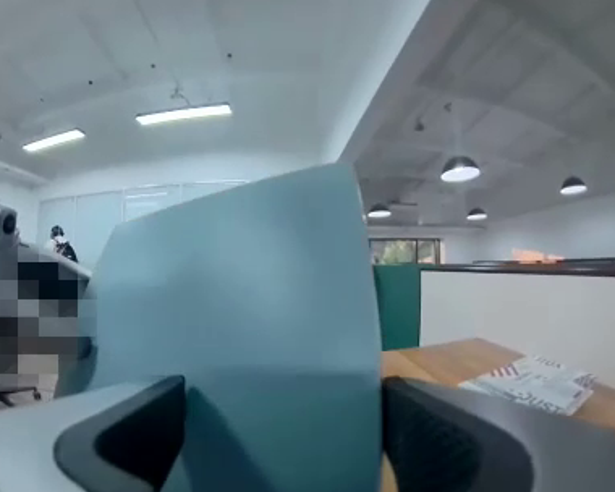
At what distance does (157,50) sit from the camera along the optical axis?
85.11 inches

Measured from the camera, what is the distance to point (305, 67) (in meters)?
2.887

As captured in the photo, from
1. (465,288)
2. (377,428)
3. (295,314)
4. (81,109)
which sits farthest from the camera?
(81,109)

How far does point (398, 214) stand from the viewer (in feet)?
19.769

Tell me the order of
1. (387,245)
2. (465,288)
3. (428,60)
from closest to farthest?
(465,288) → (428,60) → (387,245)

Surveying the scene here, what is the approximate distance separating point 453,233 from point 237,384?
23.851ft

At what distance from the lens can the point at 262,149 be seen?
13.056 feet

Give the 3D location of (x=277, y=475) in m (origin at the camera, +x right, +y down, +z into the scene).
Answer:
(-0.009, 0.082, 0.067)

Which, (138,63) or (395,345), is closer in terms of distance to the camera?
(395,345)

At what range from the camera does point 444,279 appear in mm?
885

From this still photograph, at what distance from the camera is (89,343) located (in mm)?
115

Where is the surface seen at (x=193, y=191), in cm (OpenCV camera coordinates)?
(-183.1, -89.8, 364.9)

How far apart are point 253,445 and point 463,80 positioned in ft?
13.304

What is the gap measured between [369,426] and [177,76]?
3.946m

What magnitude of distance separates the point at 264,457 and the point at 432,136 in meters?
4.972

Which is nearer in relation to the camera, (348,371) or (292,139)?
(348,371)

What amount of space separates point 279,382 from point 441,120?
459.8 centimetres

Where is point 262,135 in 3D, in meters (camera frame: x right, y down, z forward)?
(-0.768, -1.996, 4.126)

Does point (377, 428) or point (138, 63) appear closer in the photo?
point (377, 428)

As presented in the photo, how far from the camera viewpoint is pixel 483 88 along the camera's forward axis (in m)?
2.742

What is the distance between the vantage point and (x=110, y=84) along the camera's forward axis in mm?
2428

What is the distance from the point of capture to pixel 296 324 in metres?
0.090
